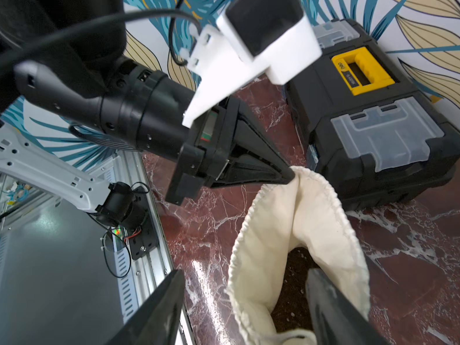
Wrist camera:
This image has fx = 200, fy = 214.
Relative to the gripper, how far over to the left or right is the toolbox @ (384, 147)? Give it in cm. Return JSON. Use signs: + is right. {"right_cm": 20.2}
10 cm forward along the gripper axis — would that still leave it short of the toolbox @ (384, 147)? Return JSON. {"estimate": true}
